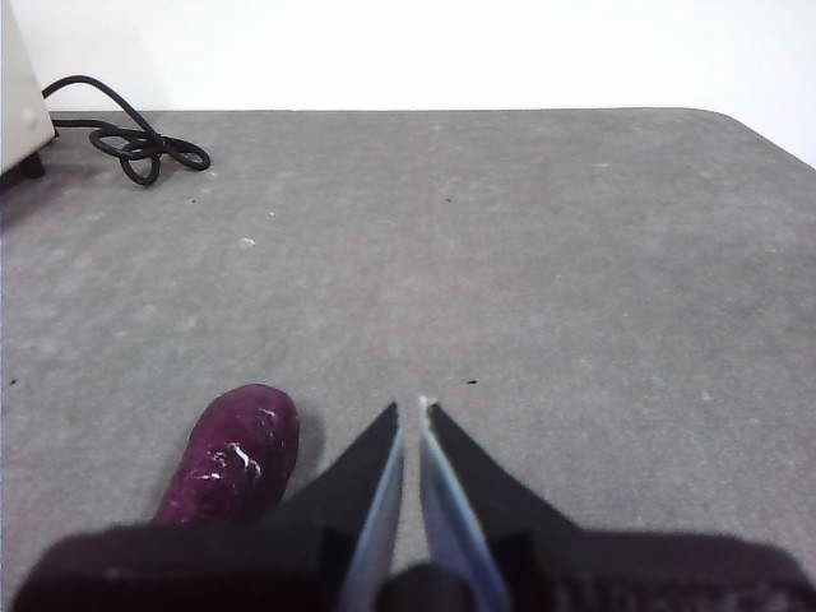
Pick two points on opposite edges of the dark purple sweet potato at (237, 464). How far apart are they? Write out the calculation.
Real size ≈ 4.3 cm
Opposite edges: (188, 442), (285, 486)
Size in the image = √((285 - 188)² + (486 - 442)²) = 107 px
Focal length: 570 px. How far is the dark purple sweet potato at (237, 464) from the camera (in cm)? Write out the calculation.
Depth = focal length · real size / size in the image = 570 · 4.3 / 107 = 22.9 cm
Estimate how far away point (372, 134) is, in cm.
67.4
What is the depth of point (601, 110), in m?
0.759
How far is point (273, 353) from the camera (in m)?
0.338
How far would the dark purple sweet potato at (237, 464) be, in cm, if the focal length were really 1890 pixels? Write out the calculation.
Depth = focal length · real size / size in the image = 1890 · 4.3 / 107 = 76.0 cm
